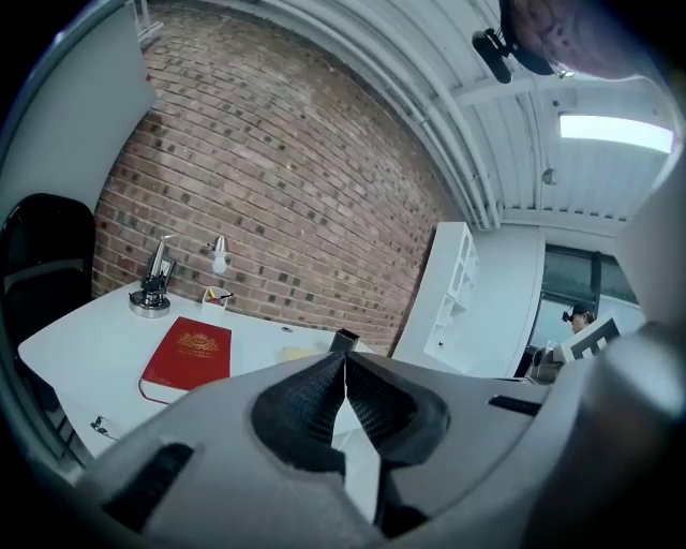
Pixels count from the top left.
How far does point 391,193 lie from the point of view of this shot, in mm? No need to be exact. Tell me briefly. Roughly 1066 millimetres.
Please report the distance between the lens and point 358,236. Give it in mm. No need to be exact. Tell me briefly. Depth: 969 millimetres.
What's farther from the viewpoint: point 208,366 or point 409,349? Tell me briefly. Point 409,349, by depth.
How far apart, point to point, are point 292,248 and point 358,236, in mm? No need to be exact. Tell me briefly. Roughly 412 millimetres in a straight line.
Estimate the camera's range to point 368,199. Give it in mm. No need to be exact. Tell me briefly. The camera is 963 millimetres from point 368,199.
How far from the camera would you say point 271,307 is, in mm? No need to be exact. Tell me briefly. 755 millimetres.
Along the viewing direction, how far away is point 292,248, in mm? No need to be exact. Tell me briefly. Somewhere near 764 millimetres.
